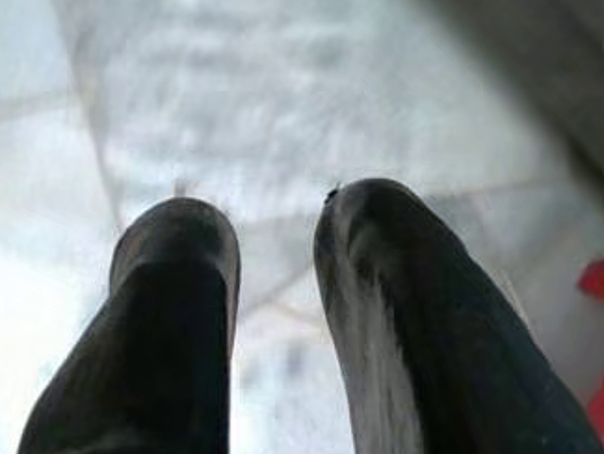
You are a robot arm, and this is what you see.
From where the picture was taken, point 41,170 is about 0.676 m away.
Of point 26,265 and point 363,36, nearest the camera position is point 26,265.
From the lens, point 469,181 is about 0.940 m away.
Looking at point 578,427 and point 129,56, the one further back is point 129,56.
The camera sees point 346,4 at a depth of 0.850 m.
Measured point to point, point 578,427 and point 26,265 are 0.655 m apart.
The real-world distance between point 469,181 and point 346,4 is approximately 0.258 m.
